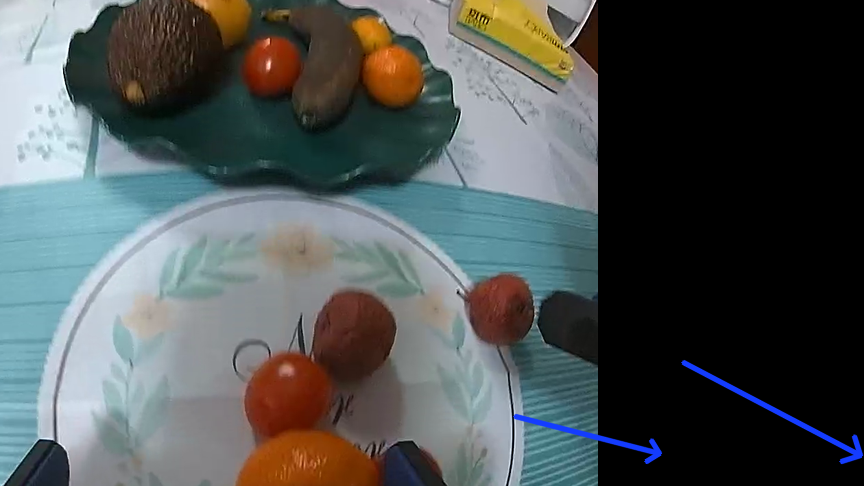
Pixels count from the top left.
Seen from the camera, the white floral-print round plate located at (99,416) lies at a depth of 5.0 inches.
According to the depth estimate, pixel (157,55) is 7.2 inches from the camera.
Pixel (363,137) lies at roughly 9.2 inches from the camera.
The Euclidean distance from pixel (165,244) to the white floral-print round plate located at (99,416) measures 3.0 inches.
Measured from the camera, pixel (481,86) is 13.2 inches away.
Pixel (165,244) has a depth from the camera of 6.8 inches.
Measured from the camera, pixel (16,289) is 5.8 inches away.
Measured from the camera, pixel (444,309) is 7.3 inches away.
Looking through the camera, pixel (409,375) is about 6.4 inches away.
